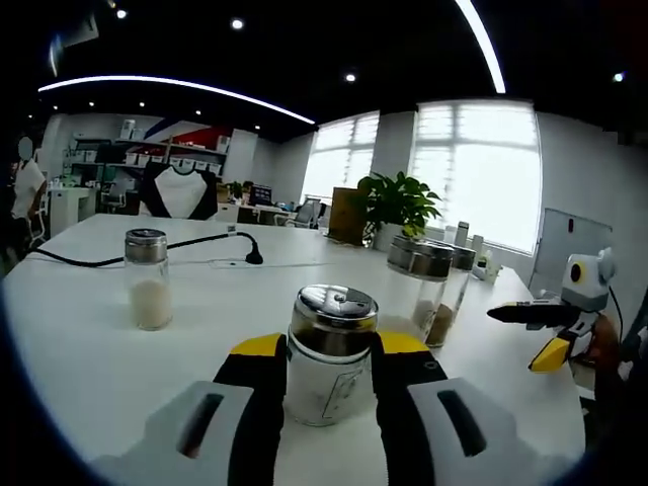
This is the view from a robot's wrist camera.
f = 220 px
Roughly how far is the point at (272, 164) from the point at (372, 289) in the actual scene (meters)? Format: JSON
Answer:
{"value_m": 5.55}
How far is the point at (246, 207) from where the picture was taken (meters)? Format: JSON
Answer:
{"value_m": 2.67}
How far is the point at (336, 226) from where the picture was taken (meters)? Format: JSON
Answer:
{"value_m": 1.01}
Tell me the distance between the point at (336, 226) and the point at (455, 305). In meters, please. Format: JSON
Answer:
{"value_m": 0.83}
